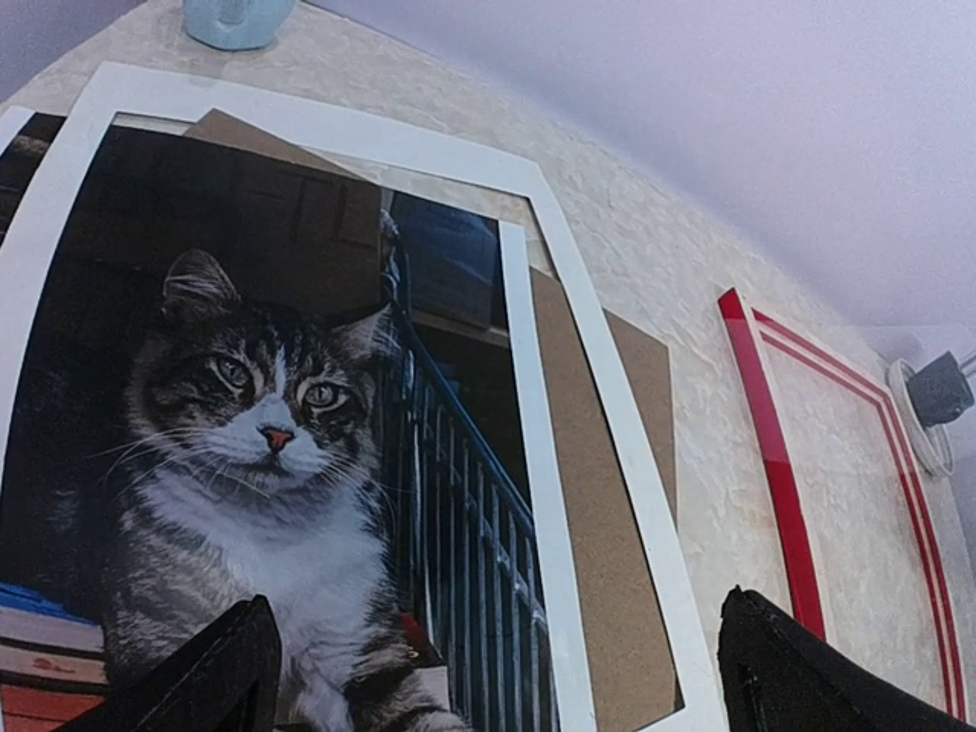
Centering the claw on the light blue cup near (221, 23) means moving it 16.2 centimeters to the left and 16.3 centimeters up.
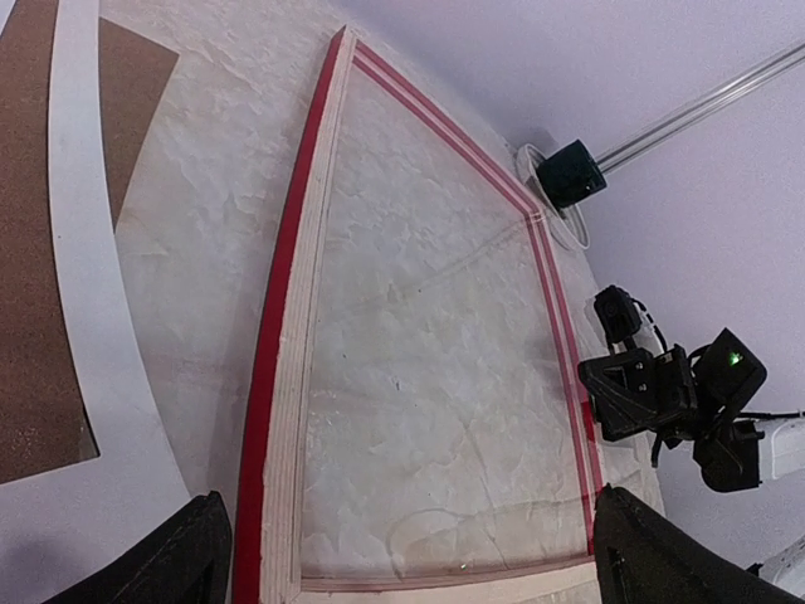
Centering the claw on the plain brown backing board near (43, 422) means moving it 11.0 centimeters to the left and 1.1 centimeters up.
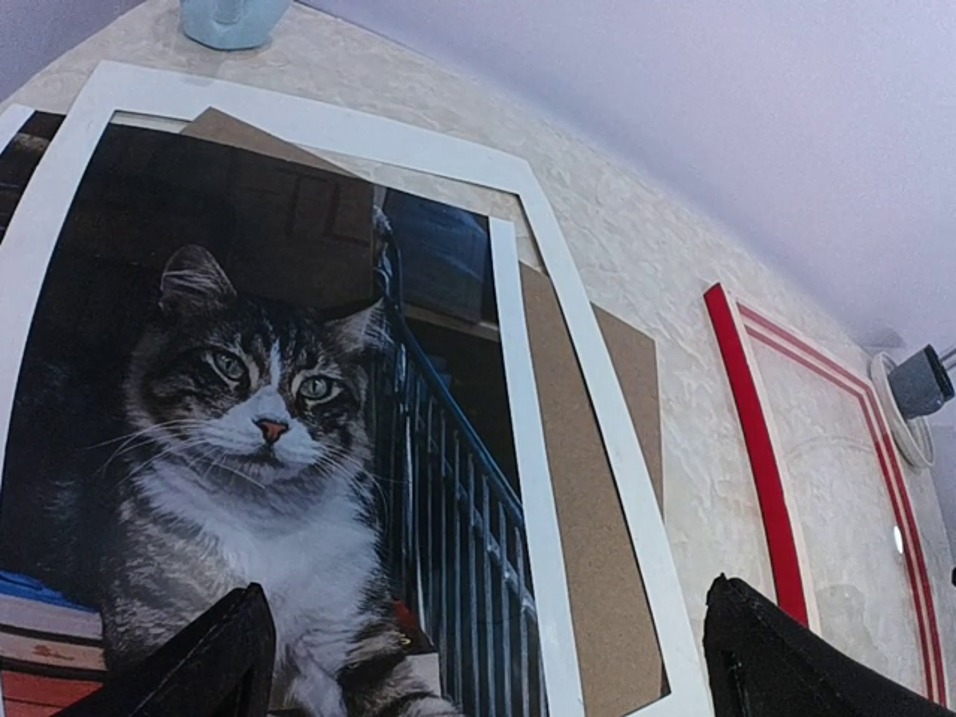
Centering the claw on the plain brown backing board near (619, 653) means moving it 5.9 centimeters to the right and 11.1 centimeters down.
